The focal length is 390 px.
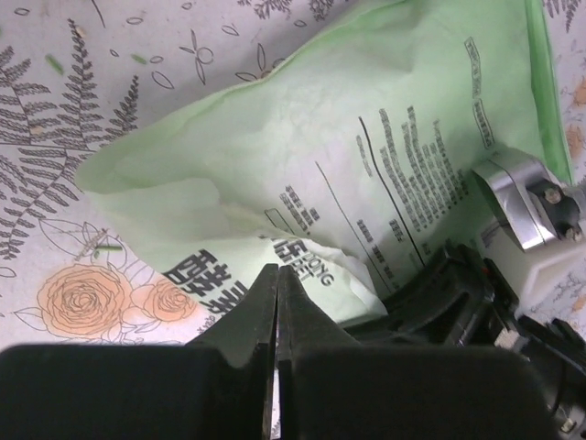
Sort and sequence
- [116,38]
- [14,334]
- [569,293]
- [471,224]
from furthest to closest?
[569,293] → [471,224] → [14,334] → [116,38]

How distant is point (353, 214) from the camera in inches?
7.62

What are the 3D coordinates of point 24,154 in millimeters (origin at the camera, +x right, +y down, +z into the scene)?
(-105, -26, 151)

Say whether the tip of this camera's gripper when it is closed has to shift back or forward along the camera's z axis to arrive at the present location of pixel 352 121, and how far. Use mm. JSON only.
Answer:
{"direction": "forward", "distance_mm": 26}

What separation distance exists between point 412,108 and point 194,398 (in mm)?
175

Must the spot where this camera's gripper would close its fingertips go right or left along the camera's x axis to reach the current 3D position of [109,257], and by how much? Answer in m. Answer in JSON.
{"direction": "left", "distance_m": 0.080}

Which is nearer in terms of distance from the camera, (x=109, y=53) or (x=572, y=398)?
(x=109, y=53)

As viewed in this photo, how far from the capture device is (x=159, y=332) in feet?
0.67

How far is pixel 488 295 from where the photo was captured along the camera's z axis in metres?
0.18

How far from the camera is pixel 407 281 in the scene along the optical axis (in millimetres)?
230

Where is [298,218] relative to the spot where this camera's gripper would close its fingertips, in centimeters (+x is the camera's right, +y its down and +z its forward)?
(0.8, -2.1, 3.1)

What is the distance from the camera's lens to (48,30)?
5.51 inches

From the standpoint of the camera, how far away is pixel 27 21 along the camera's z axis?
137mm

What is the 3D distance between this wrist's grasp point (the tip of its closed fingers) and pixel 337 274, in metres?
0.04

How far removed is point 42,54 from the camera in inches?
5.59

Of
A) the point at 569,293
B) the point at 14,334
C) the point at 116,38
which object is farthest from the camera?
the point at 569,293

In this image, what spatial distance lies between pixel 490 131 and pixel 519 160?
30 millimetres

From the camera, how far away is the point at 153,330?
20.3 cm

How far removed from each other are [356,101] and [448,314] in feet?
0.36

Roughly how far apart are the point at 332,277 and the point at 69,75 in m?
0.14

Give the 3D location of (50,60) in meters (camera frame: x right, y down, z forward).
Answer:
(-0.090, -0.059, 0.144)

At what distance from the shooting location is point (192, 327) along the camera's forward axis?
0.21 m

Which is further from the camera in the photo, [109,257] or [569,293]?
[569,293]

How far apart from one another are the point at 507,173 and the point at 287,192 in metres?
0.10

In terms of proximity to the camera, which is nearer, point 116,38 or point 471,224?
point 116,38

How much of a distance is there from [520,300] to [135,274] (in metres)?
0.18

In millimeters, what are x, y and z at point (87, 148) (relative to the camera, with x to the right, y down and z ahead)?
(-85, -29, 160)
